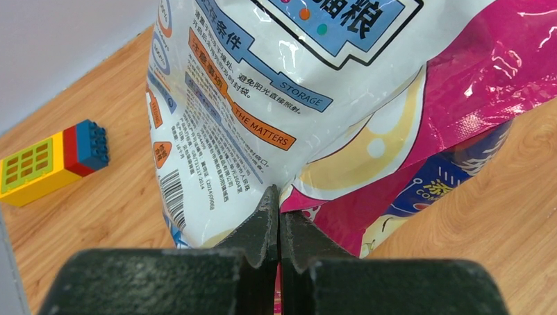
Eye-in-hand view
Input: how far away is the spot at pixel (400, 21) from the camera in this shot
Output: 4.1 in or so.
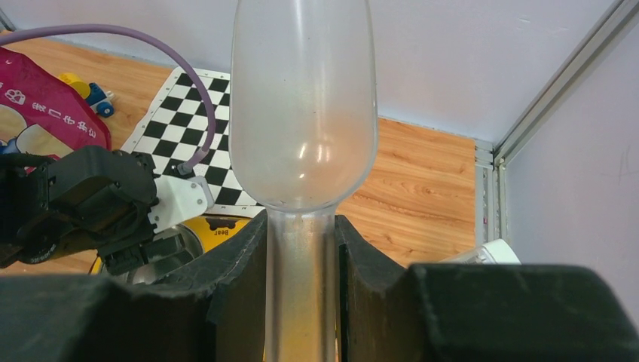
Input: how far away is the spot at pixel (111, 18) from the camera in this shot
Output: 26.8 in or so.
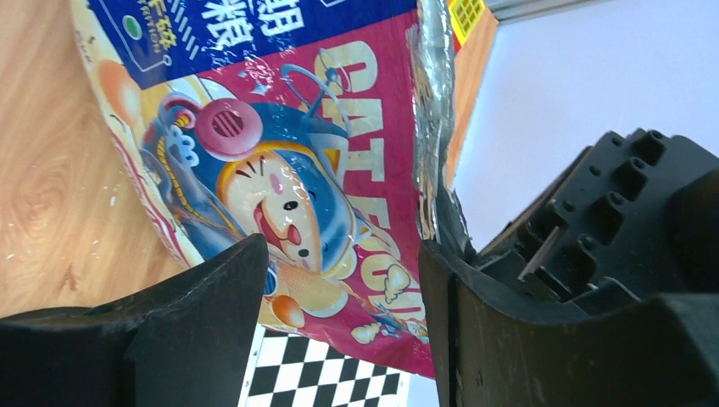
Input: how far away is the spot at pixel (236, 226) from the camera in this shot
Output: 8.7 in or so.
